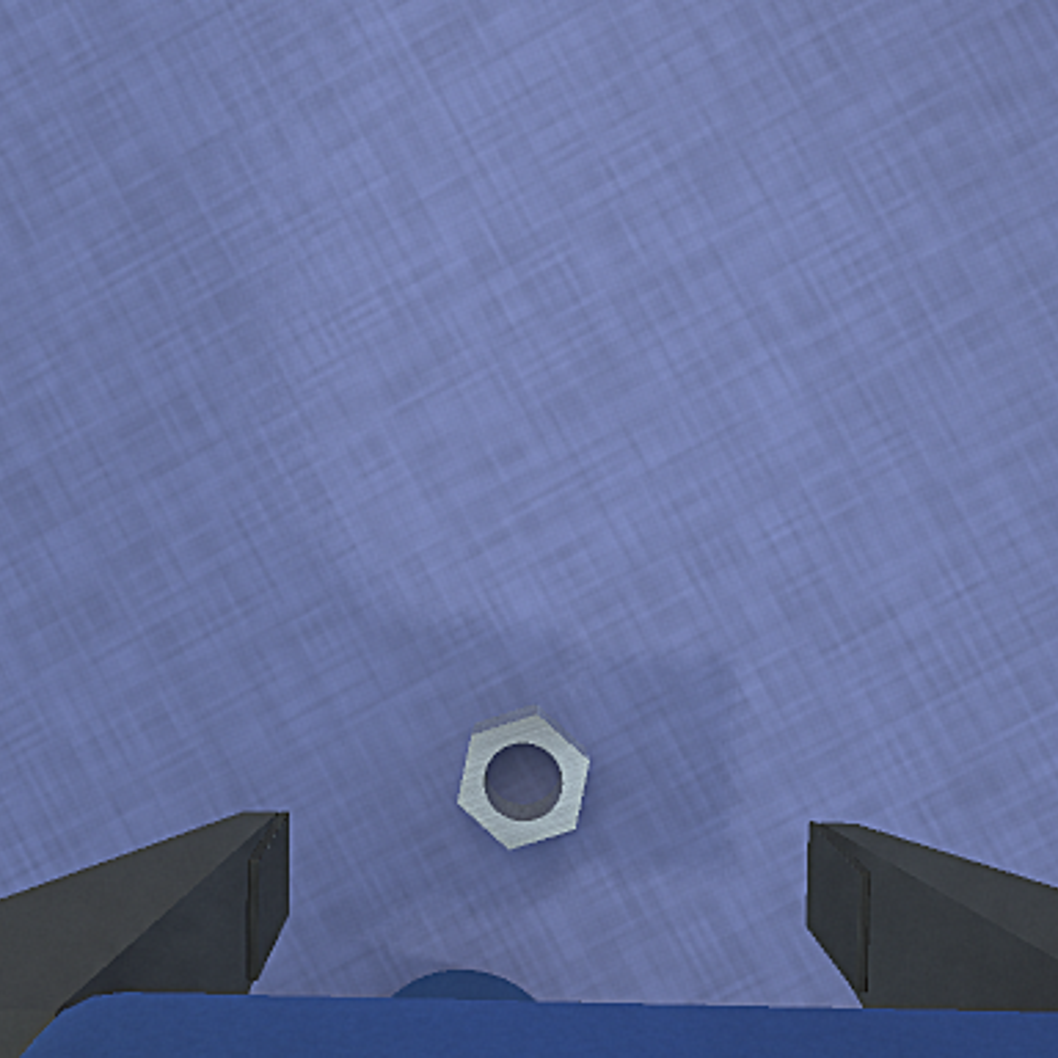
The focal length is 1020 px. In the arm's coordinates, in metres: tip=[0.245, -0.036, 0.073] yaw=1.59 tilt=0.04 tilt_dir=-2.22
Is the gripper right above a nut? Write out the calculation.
Nut: at (535, 814)
Spot straight below the gripper: (537, 751)
Offset right in the picture ≈ 0.000 m
Offset up in the picture ≈ -0.012 m
Picture right, in the arm's axes = (cos(yaw), sin(yaw)) = (cos(1.59), sin(1.59)) = (-0.019, 1.000)
Picture up, in the arm's axes = (-sin(yaw), cos(yaw)) = (-1.000, -0.019)
Move = offset right * picture right + offset up * picture up = 0.000 * (-0.019, 1.000) + (-0.012) * (-1.000, -0.019) = (0.012, 0.000) m
New position = tip + move = (0.245, -0.036) + (0.012, 0.000) = (0.257, -0.036) m
Length of the move = sqrt(0.012^2 + 0.000^2) = 0.012 m
Lined up (within 0.02 m)? 0.012 < 0.02, so yes
